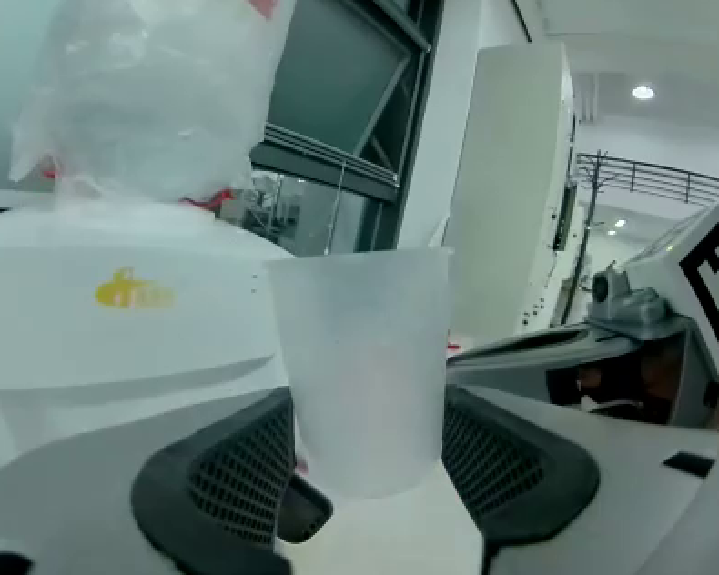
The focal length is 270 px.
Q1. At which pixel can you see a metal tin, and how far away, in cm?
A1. no metal tin in this image

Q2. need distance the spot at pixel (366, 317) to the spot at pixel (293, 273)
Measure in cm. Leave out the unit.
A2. 2.3

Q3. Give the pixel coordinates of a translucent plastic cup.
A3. (363, 366)

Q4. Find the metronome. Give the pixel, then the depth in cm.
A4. no metronome in view

